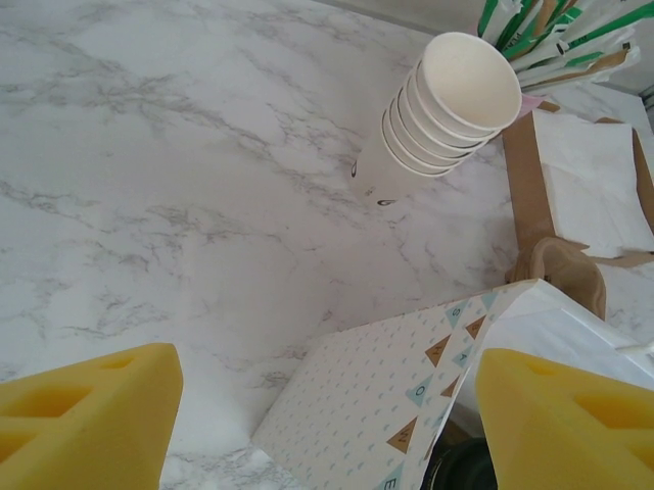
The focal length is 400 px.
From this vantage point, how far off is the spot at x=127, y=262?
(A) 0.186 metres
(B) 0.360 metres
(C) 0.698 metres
B
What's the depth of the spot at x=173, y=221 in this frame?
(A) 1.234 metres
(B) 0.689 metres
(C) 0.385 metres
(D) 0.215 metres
C
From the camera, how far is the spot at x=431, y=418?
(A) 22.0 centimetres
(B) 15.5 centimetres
B
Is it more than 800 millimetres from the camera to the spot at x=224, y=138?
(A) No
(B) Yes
A
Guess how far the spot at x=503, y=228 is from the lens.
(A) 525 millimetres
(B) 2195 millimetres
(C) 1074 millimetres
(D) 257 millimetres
A
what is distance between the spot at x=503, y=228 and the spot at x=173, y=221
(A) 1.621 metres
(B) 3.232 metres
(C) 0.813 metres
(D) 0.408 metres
D
